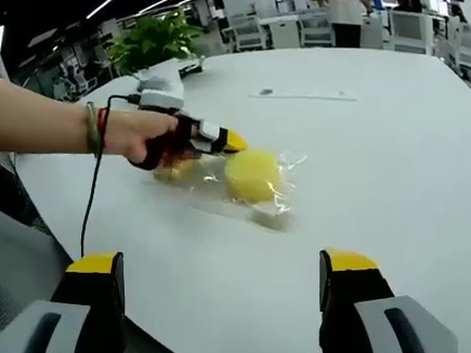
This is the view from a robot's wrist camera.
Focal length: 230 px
If an editor dragged the two together until they overlapped, respecting occlusion by depth, which of the round yellow silicone block at (252, 171) or the green plant at (156, 39) would get covered? -> The green plant
Using a depth slice that isolates whichever of the green plant at (156, 39) and the round yellow silicone block at (252, 171) is nearer, would the slice exclude the round yellow silicone block at (252, 171)? -> No
Looking at the front of a transparency of this image, is the green plant at (156, 39) on the right or left of the round yellow silicone block at (252, 171)? -> Left
If a scanner moves across this frame right to left, which of the green plant at (156, 39) or the round yellow silicone block at (252, 171) gets scanned earlier? -> The round yellow silicone block
